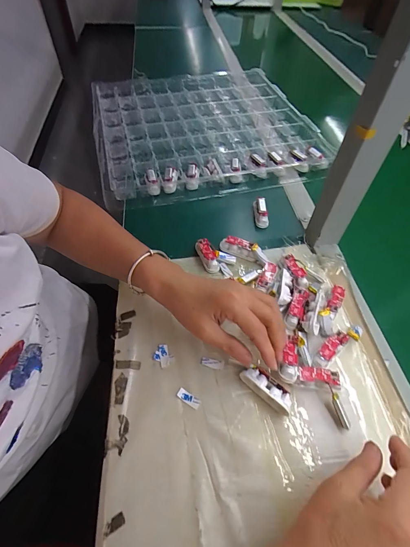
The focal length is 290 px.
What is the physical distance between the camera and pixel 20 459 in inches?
13.94

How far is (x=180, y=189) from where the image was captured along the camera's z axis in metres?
0.550

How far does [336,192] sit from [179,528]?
1.390ft

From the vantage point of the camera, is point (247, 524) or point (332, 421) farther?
point (332, 421)

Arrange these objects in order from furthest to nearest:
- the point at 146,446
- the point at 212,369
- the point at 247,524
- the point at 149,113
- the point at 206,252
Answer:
the point at 149,113, the point at 206,252, the point at 212,369, the point at 146,446, the point at 247,524

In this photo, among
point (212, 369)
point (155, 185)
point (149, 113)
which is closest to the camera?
point (212, 369)

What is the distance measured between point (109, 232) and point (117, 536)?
301 mm

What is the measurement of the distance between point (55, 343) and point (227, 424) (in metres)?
0.254

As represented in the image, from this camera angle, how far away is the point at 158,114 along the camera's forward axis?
2.302 ft

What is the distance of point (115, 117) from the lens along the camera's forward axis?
0.682m

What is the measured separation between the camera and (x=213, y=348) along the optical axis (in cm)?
35.7

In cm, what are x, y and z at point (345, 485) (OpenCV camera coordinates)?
(11.1, 16.8, 23.1)

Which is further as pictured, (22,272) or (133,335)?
(133,335)

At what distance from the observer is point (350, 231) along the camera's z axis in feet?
2.634

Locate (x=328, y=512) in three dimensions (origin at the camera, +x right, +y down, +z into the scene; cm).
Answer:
(9.1, 17.6, 21.5)

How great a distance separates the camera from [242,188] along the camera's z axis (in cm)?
54.2

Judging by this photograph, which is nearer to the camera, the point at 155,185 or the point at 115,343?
the point at 115,343

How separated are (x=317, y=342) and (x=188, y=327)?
0.562 ft

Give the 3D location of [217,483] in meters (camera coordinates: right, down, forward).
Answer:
(0.012, 0.200, 0.279)

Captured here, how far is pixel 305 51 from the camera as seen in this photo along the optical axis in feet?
3.908

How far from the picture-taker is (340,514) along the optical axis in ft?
0.693

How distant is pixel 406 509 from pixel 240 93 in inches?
34.35

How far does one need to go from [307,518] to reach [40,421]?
1.039 ft
